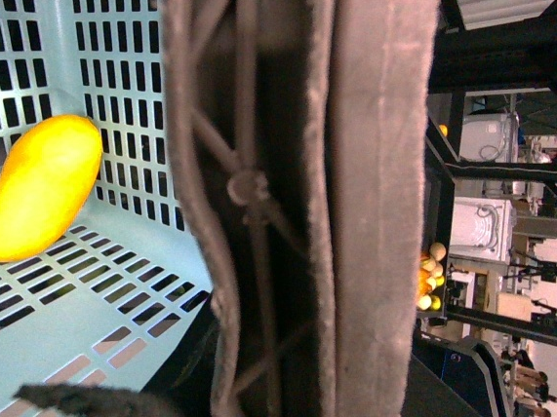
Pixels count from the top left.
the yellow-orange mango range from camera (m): 0.266
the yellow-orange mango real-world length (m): 0.113
